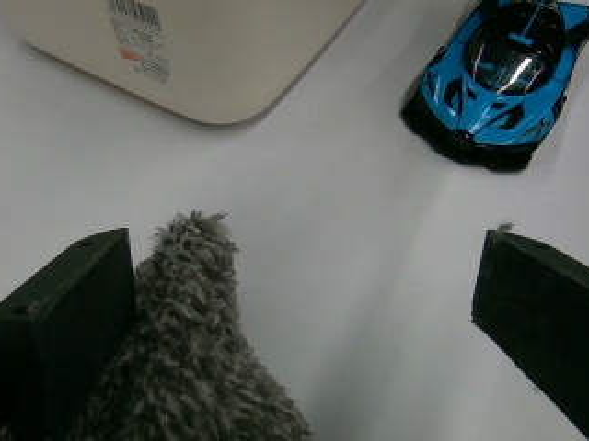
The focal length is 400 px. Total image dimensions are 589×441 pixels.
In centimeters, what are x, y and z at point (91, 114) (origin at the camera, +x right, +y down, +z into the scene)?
(-10.7, -5.5, 20.2)

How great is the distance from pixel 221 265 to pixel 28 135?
156mm

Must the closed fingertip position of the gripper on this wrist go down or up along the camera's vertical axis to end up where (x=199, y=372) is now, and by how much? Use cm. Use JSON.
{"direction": "down", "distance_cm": 2.4}

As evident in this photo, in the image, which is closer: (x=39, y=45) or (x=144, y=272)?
(x=144, y=272)

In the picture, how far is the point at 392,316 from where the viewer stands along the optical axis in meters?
0.16

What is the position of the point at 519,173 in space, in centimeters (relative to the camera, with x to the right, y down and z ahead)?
(11.3, -2.4, 20.7)

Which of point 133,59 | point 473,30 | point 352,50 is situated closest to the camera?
point 133,59

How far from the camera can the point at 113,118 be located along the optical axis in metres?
0.20

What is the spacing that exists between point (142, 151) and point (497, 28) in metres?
0.20

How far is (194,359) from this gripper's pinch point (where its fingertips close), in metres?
0.04

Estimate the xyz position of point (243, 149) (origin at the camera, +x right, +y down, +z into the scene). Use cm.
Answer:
(-2.6, -3.5, 19.8)

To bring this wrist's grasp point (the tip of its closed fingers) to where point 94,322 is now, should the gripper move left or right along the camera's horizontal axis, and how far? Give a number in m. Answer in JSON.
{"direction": "left", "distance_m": 0.038}

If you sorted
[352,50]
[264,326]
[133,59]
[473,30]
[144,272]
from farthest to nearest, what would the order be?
[352,50] → [473,30] → [133,59] → [264,326] → [144,272]

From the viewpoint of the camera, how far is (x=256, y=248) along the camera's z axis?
17.0 cm

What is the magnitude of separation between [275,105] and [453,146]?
94 mm

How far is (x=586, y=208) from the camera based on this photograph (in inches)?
7.82

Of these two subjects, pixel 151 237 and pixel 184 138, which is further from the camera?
pixel 184 138

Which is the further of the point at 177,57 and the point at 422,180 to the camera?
the point at 422,180

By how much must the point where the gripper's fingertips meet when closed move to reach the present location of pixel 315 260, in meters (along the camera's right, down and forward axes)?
(0.006, 0.009, 0.056)

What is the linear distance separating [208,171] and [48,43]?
0.11 metres

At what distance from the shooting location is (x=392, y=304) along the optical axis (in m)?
0.16

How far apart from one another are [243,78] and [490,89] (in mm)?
123

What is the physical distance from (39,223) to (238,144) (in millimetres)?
97

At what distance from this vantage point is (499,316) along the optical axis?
0.09m

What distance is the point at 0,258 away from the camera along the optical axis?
15.6 cm

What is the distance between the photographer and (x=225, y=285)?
0.10m

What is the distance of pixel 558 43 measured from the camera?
0.699 feet
